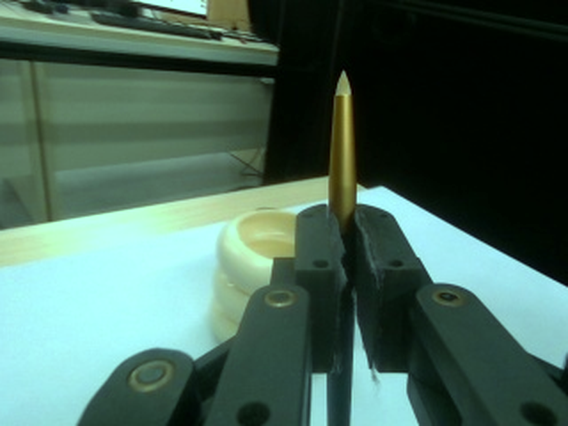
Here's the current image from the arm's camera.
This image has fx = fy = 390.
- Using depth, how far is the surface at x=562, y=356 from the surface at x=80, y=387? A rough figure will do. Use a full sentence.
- distance from the surface at x=562, y=356 to the surface at x=80, y=387 is roughly 0.44 m
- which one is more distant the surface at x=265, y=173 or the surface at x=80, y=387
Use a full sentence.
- Between the surface at x=265, y=173 and the surface at x=80, y=387, the greater distance from the camera belongs to the surface at x=265, y=173.
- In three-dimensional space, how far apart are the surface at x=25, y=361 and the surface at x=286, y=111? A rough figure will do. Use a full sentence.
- The distance separating the surface at x=25, y=361 and the surface at x=286, y=111 is roughly 1.29 m.
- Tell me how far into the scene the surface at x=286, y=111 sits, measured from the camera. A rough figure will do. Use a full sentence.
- The image puts the surface at x=286, y=111 at a depth of 1.46 m.
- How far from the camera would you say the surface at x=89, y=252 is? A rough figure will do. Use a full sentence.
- Relative to the camera, the surface at x=89, y=252 sits at a depth of 0.40 m.
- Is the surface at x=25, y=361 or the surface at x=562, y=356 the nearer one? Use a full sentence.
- From the camera's viewpoint, the closer of the surface at x=25, y=361 and the surface at x=562, y=356 is the surface at x=25, y=361.
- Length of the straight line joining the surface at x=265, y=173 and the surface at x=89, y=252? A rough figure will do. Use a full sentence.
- Measured in 3D, the distance from the surface at x=265, y=173 to the surface at x=89, y=252 is 1.20 m.
